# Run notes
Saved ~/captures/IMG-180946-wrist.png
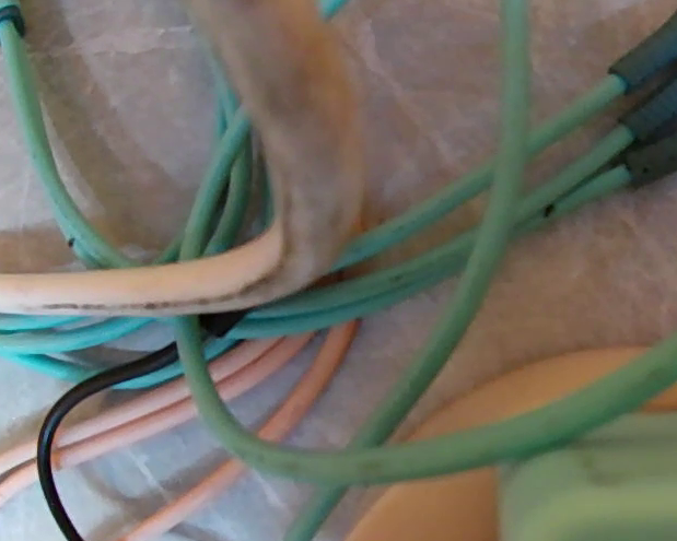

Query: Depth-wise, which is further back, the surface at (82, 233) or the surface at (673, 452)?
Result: The surface at (82, 233)
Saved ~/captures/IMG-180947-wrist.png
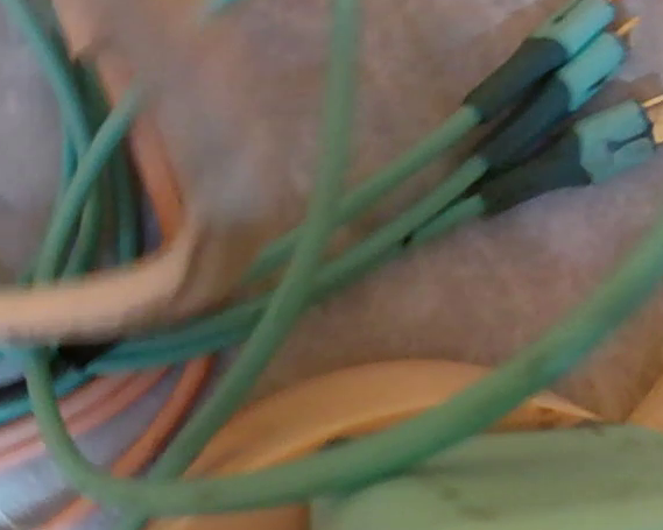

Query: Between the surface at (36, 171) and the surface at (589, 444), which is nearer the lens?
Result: The surface at (589, 444)
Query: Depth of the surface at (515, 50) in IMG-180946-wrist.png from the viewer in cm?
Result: 11.4 cm
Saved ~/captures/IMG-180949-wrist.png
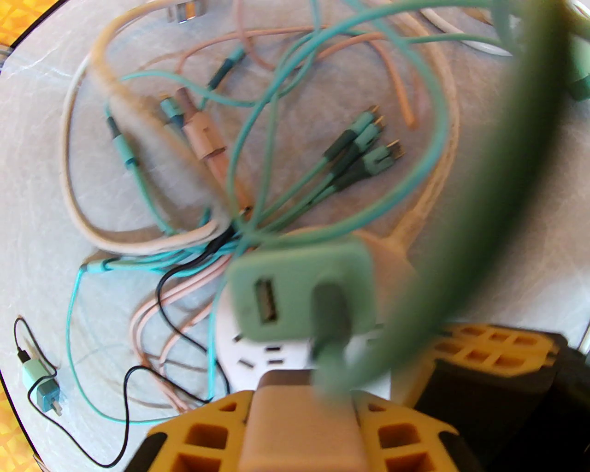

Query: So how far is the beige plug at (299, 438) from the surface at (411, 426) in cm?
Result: 2.9 cm
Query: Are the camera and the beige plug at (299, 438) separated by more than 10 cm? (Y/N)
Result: N
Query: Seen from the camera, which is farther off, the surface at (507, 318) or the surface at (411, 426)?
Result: The surface at (507, 318)
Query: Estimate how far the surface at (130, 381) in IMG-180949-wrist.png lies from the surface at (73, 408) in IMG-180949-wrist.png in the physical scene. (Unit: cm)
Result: 12.3 cm
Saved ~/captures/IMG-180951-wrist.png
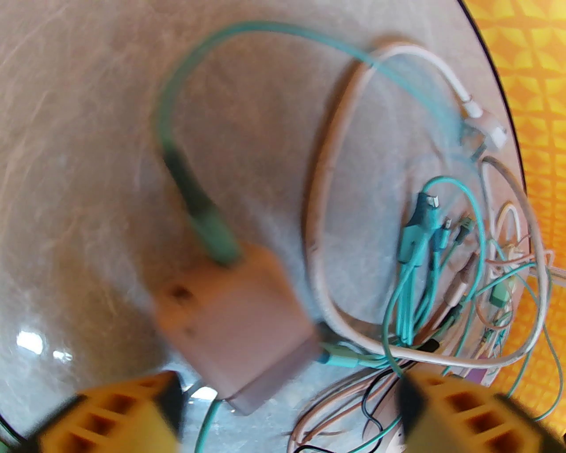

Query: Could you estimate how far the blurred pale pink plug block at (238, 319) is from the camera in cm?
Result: 8.0 cm
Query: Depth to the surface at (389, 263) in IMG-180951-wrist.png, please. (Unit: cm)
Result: 16.2 cm
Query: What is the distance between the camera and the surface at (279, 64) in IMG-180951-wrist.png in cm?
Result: 9.9 cm
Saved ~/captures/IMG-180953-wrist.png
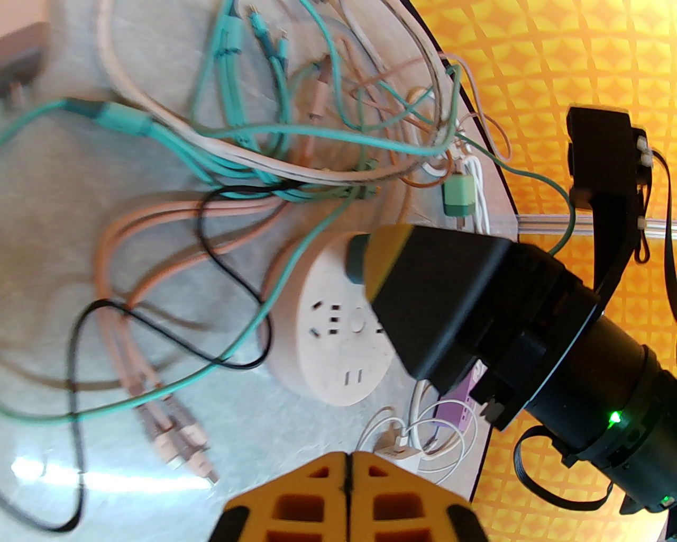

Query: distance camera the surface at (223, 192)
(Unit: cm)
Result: 15.2 cm
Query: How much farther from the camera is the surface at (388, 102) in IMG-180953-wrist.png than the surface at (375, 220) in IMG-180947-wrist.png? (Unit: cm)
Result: 14.8 cm
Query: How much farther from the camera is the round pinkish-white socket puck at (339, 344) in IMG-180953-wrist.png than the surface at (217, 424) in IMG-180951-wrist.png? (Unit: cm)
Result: 6.8 cm
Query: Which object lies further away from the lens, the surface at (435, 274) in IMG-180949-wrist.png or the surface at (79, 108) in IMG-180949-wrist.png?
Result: The surface at (79, 108) in IMG-180949-wrist.png
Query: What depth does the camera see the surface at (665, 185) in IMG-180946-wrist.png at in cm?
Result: 10.9 cm
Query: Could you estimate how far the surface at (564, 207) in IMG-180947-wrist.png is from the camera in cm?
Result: 12.7 cm
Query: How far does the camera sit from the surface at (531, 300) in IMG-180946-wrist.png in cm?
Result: 11.4 cm
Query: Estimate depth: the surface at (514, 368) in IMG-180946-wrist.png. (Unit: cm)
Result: 11.3 cm
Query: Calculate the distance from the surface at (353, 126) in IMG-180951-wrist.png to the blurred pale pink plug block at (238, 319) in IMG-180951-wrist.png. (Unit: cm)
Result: 9.6 cm
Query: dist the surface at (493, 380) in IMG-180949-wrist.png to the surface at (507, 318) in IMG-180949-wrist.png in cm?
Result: 10.2 cm
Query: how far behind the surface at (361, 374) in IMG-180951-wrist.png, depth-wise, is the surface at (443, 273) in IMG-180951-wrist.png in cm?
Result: 3.8 cm
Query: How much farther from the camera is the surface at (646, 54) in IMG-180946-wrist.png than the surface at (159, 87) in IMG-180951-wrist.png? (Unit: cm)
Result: 2.2 cm
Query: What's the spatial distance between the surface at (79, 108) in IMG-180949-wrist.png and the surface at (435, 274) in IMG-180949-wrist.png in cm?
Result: 27.3 cm
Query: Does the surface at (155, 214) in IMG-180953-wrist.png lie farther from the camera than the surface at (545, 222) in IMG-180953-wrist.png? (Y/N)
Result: N
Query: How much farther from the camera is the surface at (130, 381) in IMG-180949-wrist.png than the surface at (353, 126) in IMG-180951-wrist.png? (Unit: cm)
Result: 6.2 cm
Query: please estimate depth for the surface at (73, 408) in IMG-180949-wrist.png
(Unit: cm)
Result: 21.2 cm
